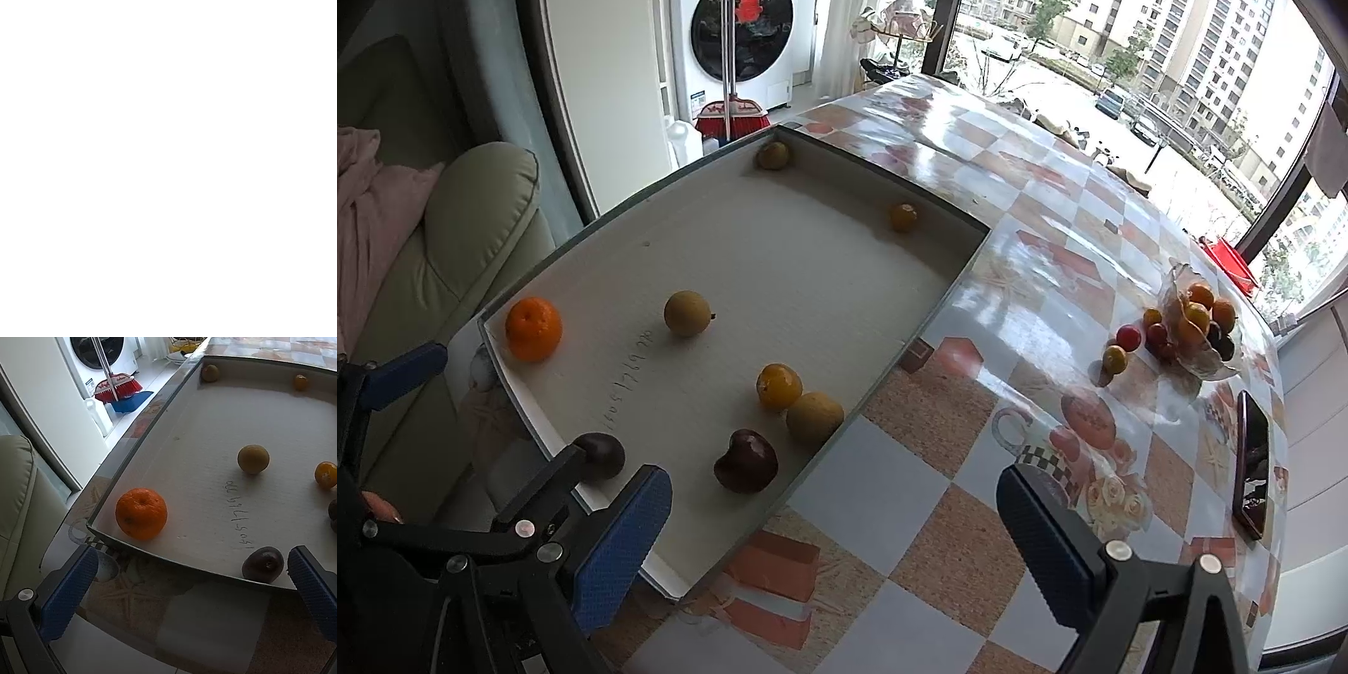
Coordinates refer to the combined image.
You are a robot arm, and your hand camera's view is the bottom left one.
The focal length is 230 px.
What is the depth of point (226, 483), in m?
0.198
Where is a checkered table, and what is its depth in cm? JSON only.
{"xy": [308, 338], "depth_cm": 41.8}
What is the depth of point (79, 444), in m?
0.926
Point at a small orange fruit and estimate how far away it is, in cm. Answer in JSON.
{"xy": [327, 474], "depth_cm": 16.6}
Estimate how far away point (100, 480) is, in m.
0.227
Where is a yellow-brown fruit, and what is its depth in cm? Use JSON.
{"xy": [253, 459], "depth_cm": 18.4}
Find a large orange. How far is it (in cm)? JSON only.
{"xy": [140, 512], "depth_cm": 15.5}
